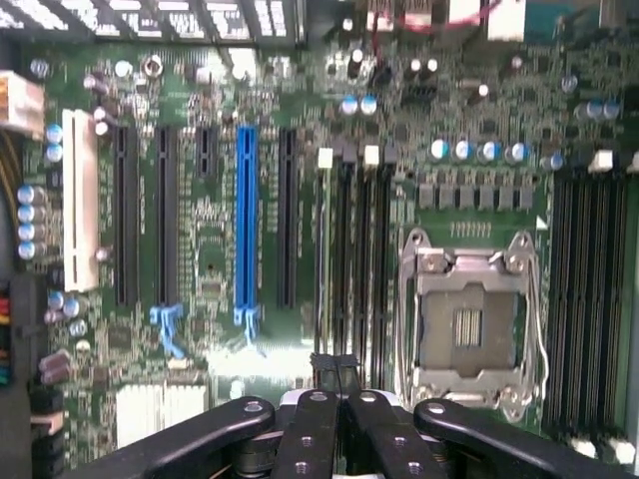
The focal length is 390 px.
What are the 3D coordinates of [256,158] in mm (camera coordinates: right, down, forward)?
(-31, -43, 196)

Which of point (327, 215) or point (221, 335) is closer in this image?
point (327, 215)

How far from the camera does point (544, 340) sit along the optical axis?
0.683 feet

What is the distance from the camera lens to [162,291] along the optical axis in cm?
19.7

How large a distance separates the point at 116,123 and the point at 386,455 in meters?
0.19

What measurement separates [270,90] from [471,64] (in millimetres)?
105

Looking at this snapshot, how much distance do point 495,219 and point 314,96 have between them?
0.11m

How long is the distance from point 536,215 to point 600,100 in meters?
0.07

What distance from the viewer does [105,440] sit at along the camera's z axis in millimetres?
206

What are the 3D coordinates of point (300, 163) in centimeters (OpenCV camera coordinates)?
(-1.0, -4.1, 20.2)

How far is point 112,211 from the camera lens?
7.81 inches

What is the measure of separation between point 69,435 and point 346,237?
18.0 centimetres

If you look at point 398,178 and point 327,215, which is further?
point 398,178

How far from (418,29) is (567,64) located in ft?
0.28

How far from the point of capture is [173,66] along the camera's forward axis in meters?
0.20

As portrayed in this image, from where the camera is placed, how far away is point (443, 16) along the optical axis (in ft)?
0.58

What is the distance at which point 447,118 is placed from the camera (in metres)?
0.20

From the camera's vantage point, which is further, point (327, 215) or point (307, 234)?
point (307, 234)

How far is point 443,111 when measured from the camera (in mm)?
203

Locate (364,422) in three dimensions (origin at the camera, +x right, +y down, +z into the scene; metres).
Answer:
(0.011, 0.043, 0.095)

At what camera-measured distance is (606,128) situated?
20.6 centimetres
